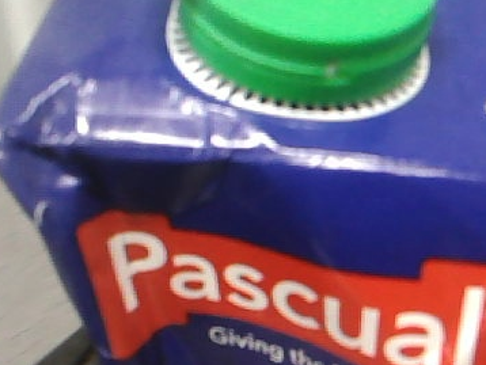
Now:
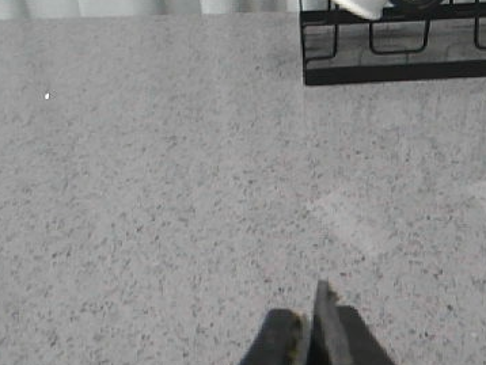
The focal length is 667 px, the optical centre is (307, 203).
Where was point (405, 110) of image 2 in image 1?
hidden
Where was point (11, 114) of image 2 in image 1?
out of view
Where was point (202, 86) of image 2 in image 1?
[1, 294]
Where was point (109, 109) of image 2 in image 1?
out of view
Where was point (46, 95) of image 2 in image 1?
out of view
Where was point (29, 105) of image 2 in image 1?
out of view
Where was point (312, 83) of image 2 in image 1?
hidden
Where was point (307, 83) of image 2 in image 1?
hidden
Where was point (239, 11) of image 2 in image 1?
hidden
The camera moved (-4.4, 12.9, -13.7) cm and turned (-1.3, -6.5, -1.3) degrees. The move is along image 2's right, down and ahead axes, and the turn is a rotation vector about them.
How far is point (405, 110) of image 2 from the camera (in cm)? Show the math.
Match in image 1: hidden, so can't triangulate
Depth ≈ 47.8 cm
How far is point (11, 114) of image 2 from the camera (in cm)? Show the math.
Match in image 1: out of view, so can't triangulate
Depth ≈ 49.1 cm
